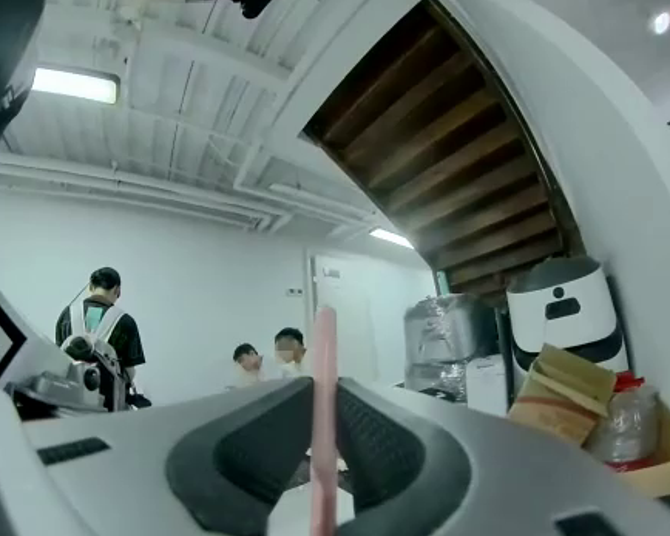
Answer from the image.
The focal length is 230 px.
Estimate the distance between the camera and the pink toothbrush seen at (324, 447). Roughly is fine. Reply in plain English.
The range from the camera to the pink toothbrush seen at (324, 447) is 0.1 m.
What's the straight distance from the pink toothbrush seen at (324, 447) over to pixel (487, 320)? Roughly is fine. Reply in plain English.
The vector from the pink toothbrush seen at (324, 447) to pixel (487, 320) has a length of 1.7 m.
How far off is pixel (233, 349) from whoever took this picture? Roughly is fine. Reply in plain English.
The scene depth at pixel (233, 349) is 2.1 m.
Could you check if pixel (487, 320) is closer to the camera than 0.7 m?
no
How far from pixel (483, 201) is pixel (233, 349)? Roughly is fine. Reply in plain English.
The straight-line distance between pixel (233, 349) and pixel (483, 201) is 2.6 m.
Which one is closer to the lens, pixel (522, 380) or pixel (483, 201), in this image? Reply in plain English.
Depth-wise, of pixel (522, 380) and pixel (483, 201), the nearer is pixel (522, 380).
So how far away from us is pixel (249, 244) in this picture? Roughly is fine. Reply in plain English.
The camera sees pixel (249, 244) at a depth of 2.6 m.
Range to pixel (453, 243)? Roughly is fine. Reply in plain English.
Seen from the camera, pixel (453, 243) lies at a depth of 2.2 m.
